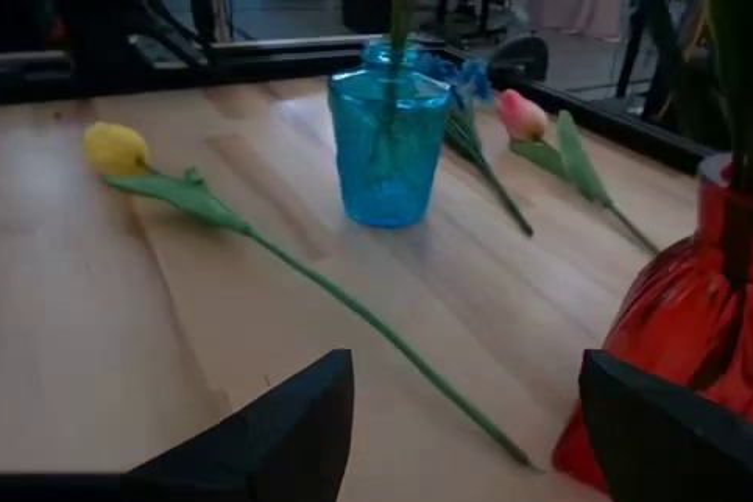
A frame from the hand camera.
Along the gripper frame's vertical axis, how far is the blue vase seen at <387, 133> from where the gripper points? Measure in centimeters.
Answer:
up 3.5
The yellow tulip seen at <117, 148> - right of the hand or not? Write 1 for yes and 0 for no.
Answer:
0
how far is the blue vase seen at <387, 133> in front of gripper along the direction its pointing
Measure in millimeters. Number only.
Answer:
191
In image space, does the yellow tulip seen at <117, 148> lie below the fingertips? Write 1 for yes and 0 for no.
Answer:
0
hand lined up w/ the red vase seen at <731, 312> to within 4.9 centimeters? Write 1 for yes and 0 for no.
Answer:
0
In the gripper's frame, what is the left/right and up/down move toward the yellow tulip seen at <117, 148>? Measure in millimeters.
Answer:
left 200, up 24
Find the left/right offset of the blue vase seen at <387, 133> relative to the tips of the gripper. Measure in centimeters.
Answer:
left 3.1
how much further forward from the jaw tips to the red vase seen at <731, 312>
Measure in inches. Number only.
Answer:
1.2
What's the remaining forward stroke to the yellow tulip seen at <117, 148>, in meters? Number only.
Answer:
0.224
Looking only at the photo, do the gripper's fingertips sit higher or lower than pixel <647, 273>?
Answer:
lower
